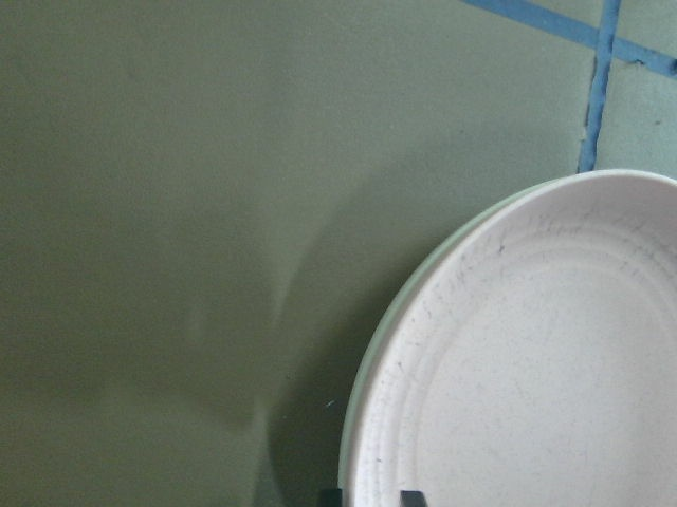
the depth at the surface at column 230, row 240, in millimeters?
181 mm
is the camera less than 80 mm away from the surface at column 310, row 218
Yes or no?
No
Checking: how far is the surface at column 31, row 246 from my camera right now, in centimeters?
16.0 cm
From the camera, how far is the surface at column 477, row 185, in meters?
0.214 m
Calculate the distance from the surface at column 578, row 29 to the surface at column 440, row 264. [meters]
0.138 m
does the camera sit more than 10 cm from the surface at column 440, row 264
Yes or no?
Yes
